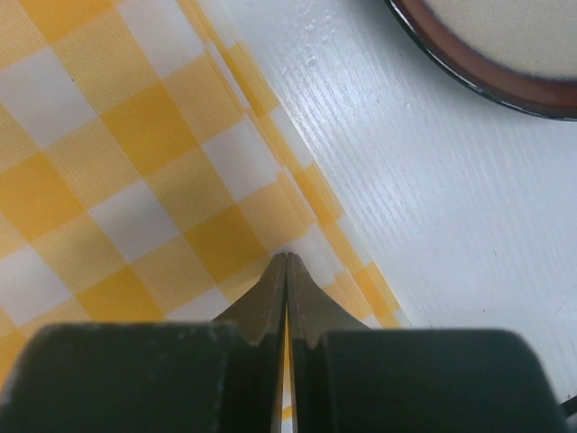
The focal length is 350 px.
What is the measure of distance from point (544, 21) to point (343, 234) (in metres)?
0.110

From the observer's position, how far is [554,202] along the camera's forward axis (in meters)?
0.161

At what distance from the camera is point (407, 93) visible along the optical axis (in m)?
0.141

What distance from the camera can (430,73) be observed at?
0.140 metres

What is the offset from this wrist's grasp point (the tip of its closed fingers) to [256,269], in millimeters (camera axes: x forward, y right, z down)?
(1, -11, 5)

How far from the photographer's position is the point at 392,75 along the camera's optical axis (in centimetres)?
13.9

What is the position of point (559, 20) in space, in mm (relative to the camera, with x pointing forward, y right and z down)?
(131, 102, -72)

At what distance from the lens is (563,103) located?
0.129m

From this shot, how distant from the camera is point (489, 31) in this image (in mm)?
129

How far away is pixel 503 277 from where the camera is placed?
6.65 inches

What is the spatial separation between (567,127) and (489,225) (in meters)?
0.052

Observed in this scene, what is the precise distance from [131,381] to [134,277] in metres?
0.125

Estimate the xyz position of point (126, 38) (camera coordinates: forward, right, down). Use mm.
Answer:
(124, -56, -62)

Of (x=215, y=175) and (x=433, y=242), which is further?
(x=433, y=242)

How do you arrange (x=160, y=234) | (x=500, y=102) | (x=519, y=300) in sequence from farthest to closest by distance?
1. (x=519, y=300)
2. (x=160, y=234)
3. (x=500, y=102)

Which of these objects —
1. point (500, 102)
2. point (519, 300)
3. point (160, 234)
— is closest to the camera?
point (500, 102)

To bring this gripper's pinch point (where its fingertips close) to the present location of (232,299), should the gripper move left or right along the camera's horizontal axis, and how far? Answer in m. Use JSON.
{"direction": "left", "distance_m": 0.022}

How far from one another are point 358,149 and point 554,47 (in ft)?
0.267

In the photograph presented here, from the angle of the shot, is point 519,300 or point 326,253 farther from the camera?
point 519,300

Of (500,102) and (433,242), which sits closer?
(500,102)

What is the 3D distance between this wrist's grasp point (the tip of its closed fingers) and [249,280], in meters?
0.018

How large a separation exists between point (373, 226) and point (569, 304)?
117 mm

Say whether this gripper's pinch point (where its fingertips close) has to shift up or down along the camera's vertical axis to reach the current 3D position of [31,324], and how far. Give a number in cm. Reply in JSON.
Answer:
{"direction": "down", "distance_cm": 2.8}

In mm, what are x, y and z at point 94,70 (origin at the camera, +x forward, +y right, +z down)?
(126, -68, -51)

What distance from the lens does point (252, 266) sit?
150 mm

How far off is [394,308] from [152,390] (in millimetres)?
150

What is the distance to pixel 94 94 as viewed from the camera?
0.419ft
